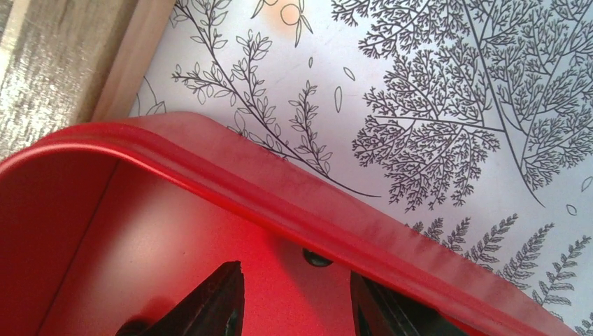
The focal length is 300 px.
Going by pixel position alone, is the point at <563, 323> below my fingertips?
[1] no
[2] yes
2
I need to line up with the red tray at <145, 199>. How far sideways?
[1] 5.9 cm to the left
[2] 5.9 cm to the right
1
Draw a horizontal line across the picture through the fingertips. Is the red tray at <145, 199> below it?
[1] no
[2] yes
1
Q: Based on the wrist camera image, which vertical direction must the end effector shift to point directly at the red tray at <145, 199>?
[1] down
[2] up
2
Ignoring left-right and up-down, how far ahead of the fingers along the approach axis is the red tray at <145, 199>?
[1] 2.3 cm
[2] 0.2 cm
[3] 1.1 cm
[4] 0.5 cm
1
